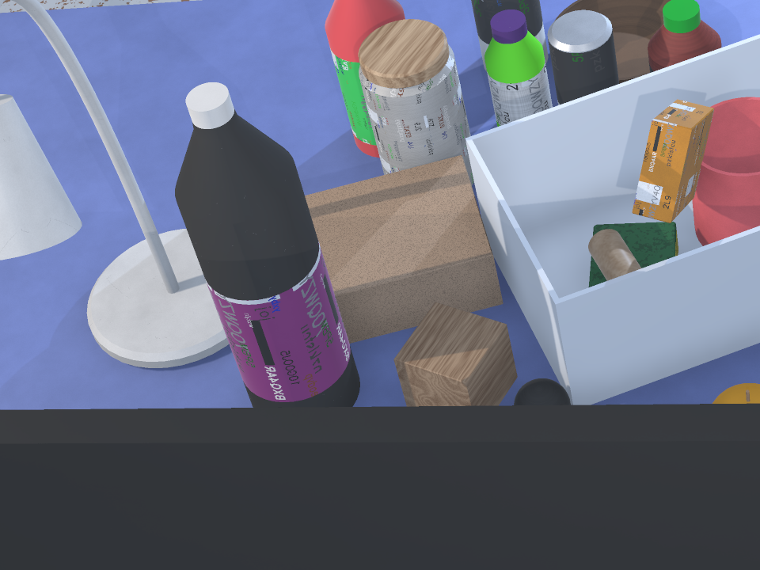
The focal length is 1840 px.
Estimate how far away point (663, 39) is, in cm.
151.5
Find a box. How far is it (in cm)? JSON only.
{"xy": [672, 161], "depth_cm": 133.9}
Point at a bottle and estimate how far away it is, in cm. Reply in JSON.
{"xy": [262, 260], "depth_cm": 129.5}
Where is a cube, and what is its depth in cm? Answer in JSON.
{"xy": [456, 360], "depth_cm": 136.9}
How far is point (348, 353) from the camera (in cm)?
142.1
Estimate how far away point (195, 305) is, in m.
1.527
